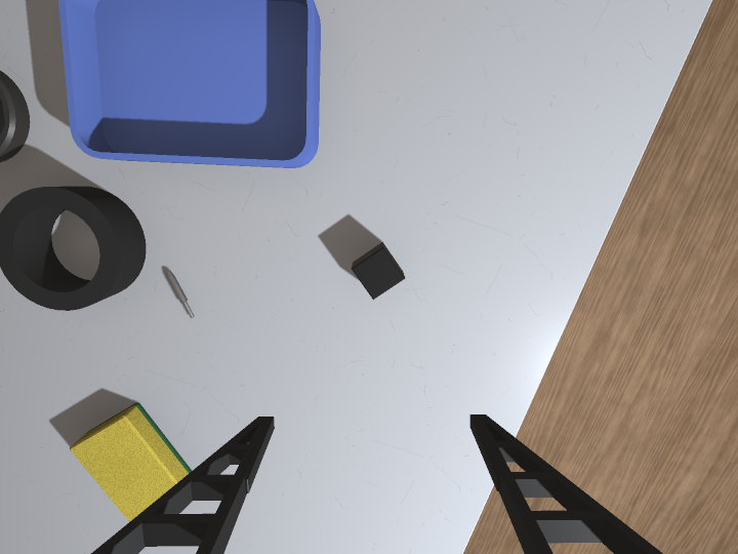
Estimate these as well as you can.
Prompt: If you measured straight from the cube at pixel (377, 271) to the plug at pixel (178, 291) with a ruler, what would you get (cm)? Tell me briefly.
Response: ~20.1 centimetres

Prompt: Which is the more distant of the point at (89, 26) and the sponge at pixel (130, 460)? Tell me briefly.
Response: It's the sponge at pixel (130, 460).

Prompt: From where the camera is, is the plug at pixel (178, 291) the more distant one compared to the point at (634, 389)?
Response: no

